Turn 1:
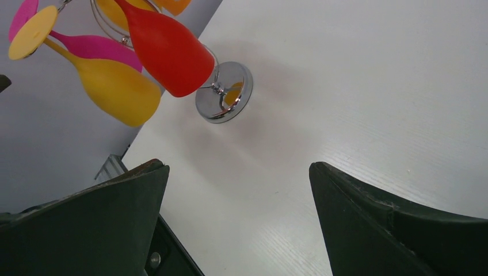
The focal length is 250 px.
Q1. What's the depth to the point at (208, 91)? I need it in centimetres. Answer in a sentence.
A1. The estimated depth of the point at (208, 91) from the camera is 56.1 cm.

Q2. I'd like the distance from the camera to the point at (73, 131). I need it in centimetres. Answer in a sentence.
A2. The point at (73, 131) has a depth from the camera of 64.0 cm.

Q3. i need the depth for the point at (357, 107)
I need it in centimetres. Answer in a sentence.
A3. The z-distance from the camera to the point at (357, 107) is 39.2 cm.

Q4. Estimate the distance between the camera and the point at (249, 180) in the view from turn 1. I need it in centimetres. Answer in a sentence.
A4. Looking through the camera, the point at (249, 180) in the view from turn 1 is about 45.1 cm away.

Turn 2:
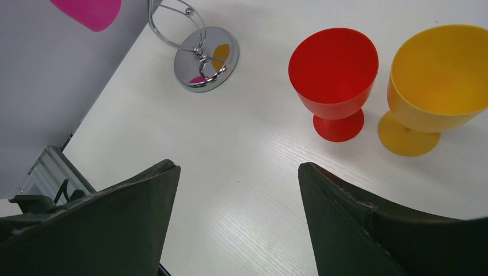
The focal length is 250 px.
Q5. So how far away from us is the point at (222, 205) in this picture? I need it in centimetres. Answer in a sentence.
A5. The picture puts the point at (222, 205) at a depth of 42.0 cm.

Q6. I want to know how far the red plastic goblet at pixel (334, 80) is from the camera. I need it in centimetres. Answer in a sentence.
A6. In this image, the depth of the red plastic goblet at pixel (334, 80) is roughly 27.9 cm.

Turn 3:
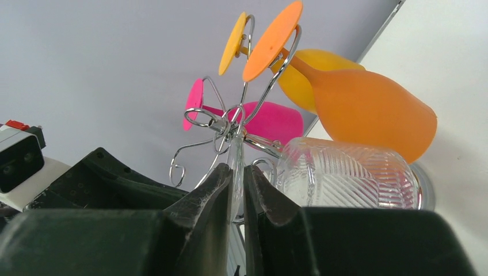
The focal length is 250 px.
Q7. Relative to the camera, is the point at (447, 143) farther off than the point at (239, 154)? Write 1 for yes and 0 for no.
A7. 1

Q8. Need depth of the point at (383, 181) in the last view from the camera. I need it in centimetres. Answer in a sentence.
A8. The point at (383, 181) in the last view appears at a camera distance of 15.6 cm.

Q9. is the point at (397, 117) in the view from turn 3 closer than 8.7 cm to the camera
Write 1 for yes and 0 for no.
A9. 0

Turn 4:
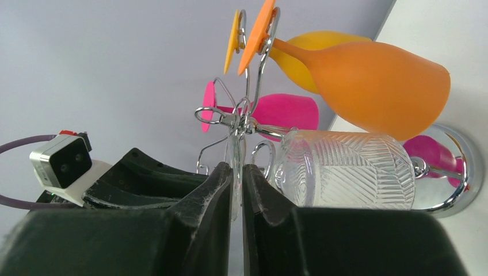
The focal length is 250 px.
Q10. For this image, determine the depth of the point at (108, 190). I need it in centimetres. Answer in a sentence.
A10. Measured from the camera, the point at (108, 190) is 24.7 cm away.

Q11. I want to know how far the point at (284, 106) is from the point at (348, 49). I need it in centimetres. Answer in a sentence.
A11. The distance separating the point at (284, 106) and the point at (348, 49) is roughly 17.5 cm.

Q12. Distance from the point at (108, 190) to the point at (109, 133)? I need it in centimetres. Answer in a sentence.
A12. The estimated distance from the point at (108, 190) to the point at (109, 133) is 35.1 cm.

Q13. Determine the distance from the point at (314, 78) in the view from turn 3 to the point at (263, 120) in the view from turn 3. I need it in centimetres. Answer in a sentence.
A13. distance from the point at (314, 78) in the view from turn 3 to the point at (263, 120) in the view from turn 3 is roughly 15.9 cm

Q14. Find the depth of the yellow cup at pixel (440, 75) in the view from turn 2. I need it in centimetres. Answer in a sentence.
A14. From where the picture was taken, the yellow cup at pixel (440, 75) in the view from turn 2 is about 24.4 cm away.

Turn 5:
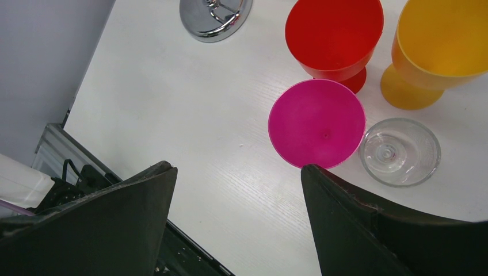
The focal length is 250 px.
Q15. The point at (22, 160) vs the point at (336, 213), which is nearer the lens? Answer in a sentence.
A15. Comparing how far the point at (22, 160) and the point at (336, 213) are from the camera, the nearer is the point at (336, 213).

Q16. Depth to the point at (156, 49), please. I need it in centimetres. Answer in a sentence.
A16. Measured from the camera, the point at (156, 49) is 52.3 cm away.

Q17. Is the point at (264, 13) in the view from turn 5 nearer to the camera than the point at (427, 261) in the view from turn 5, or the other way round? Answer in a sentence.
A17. When the point at (427, 261) in the view from turn 5 and the point at (264, 13) in the view from turn 5 are compared by distance to the camera, the closer is the point at (427, 261) in the view from turn 5.

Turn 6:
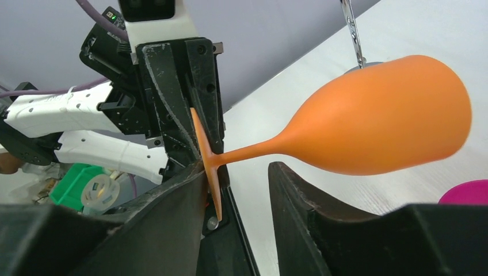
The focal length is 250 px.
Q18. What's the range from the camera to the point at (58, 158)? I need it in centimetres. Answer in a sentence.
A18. The picture puts the point at (58, 158) at a depth of 44.3 cm.

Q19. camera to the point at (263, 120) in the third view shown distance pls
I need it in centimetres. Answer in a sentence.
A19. From the lens, the point at (263, 120) in the third view shown is about 36.4 cm away.

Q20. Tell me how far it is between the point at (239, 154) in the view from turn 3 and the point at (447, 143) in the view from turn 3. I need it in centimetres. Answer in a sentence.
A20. The direct distance between the point at (239, 154) in the view from turn 3 and the point at (447, 143) in the view from turn 3 works out to 38.1 cm.

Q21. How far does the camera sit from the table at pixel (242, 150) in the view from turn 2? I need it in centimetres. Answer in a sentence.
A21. The table at pixel (242, 150) in the view from turn 2 lies at roughly 43.5 cm from the camera.

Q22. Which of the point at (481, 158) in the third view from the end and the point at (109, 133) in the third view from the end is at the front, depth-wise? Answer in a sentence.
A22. In the comparison between the point at (481, 158) in the third view from the end and the point at (109, 133) in the third view from the end, the closer to the camera is the point at (481, 158) in the third view from the end.

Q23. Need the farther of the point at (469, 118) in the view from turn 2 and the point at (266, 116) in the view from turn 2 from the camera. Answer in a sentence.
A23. Between the point at (469, 118) in the view from turn 2 and the point at (266, 116) in the view from turn 2, the greater distance from the camera belongs to the point at (266, 116) in the view from turn 2.

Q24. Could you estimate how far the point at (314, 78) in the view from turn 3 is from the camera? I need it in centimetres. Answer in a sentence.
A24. The estimated depth of the point at (314, 78) in the view from turn 3 from the camera is 21.0 cm.

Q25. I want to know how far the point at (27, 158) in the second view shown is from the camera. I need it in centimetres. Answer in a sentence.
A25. The camera is separated from the point at (27, 158) in the second view shown by 62.6 cm.

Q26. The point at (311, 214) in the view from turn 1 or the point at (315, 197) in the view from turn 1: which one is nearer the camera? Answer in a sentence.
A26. Comparing the point at (311, 214) in the view from turn 1 with the point at (315, 197) in the view from turn 1, the nearer to the camera is the point at (315, 197) in the view from turn 1.

